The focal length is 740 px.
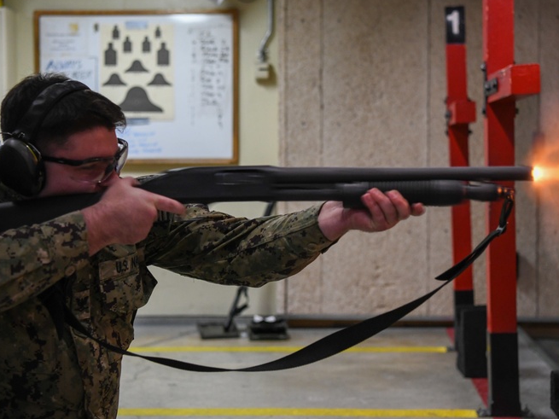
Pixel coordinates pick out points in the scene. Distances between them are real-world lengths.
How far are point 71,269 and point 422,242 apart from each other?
4770 mm

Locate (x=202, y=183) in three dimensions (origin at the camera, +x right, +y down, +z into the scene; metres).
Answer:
(-0.21, -0.07, 2.02)

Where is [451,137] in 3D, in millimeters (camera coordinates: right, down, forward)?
(1262, -527, 5415)

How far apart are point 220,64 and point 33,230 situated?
15.8 ft

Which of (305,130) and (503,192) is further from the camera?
(305,130)

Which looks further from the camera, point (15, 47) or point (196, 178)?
point (15, 47)

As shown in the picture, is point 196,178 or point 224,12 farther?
point 224,12

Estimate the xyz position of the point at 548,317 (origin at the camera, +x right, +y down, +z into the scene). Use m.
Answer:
(2.21, 0.89, 6.04)

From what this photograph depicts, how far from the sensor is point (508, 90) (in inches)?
141

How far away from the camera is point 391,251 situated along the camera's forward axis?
6280 millimetres

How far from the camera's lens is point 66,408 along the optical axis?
1954 mm

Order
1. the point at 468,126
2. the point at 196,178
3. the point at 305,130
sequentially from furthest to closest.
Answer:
the point at 305,130 → the point at 468,126 → the point at 196,178

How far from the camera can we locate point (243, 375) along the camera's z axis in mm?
4711

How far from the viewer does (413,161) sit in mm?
6235

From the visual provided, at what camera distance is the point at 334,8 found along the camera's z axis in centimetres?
622

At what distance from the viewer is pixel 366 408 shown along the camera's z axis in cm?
397

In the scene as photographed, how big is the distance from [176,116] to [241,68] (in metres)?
0.70

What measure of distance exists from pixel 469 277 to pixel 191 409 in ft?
7.80

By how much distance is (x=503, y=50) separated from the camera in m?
3.98

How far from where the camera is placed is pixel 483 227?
20.3 feet

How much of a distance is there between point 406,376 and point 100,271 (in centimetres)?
304

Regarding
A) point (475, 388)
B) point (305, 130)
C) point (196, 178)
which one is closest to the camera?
point (196, 178)

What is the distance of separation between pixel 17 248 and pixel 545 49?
5334mm
